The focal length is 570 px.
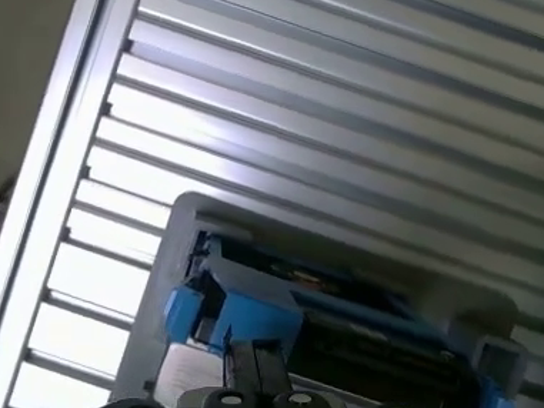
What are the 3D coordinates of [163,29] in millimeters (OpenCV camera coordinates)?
(-67, -108, 341)

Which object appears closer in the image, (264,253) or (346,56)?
(264,253)

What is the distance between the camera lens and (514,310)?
1.210 ft

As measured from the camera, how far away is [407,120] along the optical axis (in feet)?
1.17

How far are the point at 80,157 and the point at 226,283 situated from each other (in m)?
0.18

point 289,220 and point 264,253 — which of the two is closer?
point 264,253

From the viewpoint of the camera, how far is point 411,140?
35.7 cm

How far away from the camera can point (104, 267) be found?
1.123 feet

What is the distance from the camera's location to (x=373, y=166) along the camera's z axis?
355 millimetres

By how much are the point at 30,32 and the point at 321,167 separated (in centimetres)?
95.9

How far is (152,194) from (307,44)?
0.13 m

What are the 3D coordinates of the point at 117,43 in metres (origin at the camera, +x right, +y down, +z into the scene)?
(-0.095, -0.099, 0.339)

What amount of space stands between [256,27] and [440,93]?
12.0 centimetres

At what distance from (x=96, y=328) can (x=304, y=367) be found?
194 mm

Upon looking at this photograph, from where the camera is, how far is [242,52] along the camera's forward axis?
0.35 meters

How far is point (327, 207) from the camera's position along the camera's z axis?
13.92 inches

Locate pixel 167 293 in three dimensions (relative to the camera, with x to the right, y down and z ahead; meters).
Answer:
(-0.063, 0.053, 0.335)

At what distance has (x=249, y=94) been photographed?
1.141 ft

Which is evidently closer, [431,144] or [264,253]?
[264,253]

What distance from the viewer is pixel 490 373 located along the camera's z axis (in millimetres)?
334

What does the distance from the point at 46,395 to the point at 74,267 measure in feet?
0.27
